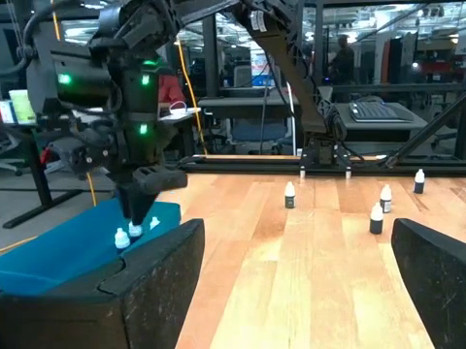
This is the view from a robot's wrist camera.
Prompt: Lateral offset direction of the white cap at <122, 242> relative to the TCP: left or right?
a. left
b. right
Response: a. left

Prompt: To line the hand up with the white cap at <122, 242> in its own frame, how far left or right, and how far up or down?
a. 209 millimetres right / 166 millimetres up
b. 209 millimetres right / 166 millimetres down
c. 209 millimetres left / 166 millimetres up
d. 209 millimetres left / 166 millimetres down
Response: d. 209 millimetres left / 166 millimetres down

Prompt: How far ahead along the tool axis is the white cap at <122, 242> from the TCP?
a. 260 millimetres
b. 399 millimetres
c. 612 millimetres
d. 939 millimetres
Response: a. 260 millimetres

